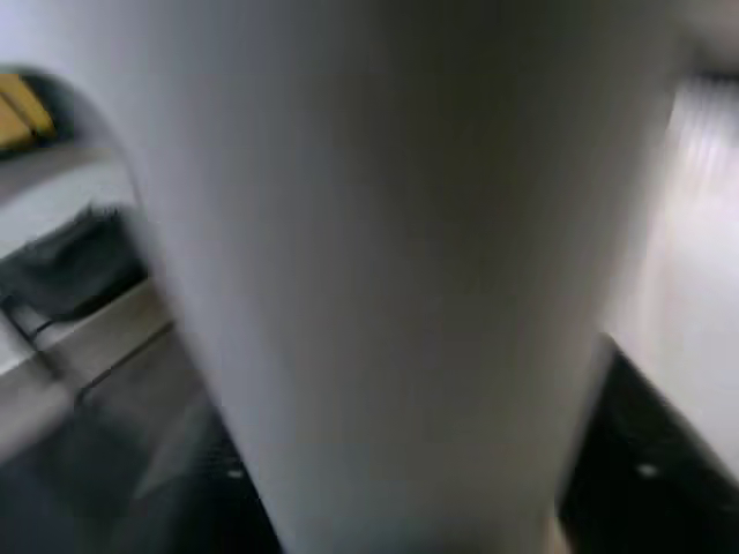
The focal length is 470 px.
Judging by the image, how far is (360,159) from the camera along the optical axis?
49 millimetres

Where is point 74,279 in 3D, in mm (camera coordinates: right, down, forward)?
(-559, 11, 870)

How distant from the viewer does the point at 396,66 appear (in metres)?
0.046

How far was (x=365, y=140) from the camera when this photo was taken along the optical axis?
48 millimetres

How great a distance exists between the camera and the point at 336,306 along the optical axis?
5.7 cm

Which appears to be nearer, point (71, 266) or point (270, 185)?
point (270, 185)

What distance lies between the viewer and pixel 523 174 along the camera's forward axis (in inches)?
1.99

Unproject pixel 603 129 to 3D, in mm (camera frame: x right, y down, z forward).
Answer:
(26, -16, 51)

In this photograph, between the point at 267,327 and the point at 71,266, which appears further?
the point at 71,266

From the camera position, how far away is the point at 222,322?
0.061 meters

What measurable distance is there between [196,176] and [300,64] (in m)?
0.016

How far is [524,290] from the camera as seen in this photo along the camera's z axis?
0.058 m

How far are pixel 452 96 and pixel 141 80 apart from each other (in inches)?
1.21

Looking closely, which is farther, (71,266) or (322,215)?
(71,266)

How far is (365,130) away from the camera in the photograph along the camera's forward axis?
0.156 ft

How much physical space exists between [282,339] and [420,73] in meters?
0.035

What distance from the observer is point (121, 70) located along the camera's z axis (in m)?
0.045

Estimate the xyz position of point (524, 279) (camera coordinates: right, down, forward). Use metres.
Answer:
(0.019, 0.001, 0.057)

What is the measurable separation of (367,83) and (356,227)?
1.5 cm

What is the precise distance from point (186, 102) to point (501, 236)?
0.120 ft

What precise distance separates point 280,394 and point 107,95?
0.042m
